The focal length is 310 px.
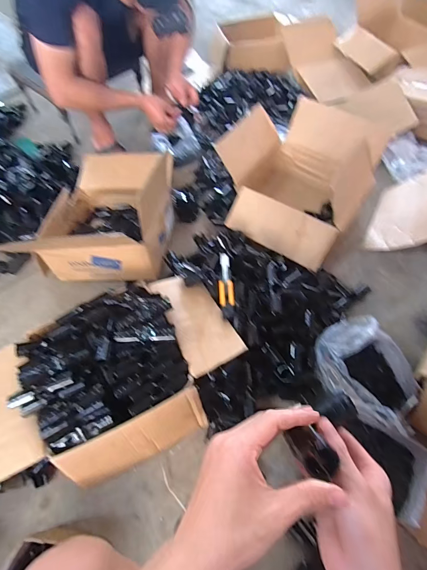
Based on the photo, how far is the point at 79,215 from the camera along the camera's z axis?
1.050 meters

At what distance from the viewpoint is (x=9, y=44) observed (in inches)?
82.51

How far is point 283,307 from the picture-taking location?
785 millimetres

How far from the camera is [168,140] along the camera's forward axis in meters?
1.275

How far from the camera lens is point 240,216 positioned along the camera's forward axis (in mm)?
956

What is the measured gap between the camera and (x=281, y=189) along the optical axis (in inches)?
47.55

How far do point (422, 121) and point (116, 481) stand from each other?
1.827m

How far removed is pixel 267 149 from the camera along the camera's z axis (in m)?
1.042

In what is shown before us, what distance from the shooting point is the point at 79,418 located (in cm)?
61.4

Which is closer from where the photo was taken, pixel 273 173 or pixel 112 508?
pixel 112 508

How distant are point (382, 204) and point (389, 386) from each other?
67.5 cm

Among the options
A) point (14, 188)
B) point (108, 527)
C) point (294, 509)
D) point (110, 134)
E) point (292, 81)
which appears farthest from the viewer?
point (292, 81)

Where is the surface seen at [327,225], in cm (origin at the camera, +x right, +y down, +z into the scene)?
(32.3, -16.8, 88.2)

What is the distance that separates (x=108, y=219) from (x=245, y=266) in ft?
1.559

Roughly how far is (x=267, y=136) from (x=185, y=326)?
2.300 feet

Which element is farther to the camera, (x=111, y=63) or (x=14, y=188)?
(x=111, y=63)

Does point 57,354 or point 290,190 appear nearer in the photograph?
point 57,354

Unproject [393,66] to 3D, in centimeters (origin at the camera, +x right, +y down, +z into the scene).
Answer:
(89.0, -107.9, 154.1)

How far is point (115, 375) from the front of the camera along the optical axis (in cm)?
65.1

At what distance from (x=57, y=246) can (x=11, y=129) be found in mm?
1028

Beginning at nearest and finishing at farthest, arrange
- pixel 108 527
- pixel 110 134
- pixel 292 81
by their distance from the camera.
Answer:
pixel 108 527 → pixel 110 134 → pixel 292 81

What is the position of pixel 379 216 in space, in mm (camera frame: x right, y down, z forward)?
(571, -237, 1072)

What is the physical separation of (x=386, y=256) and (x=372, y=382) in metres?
0.440
